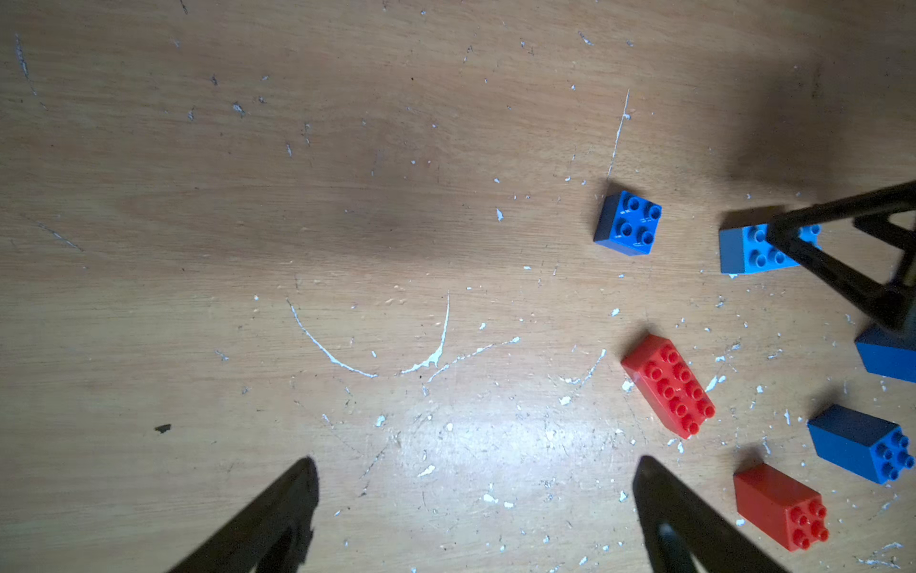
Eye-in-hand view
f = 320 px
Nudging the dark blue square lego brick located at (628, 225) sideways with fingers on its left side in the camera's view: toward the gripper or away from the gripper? away from the gripper
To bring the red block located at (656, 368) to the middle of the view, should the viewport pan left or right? right
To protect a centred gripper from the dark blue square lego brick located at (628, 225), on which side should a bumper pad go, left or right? right
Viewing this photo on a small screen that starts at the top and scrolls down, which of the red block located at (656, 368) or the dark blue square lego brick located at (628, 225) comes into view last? the red block
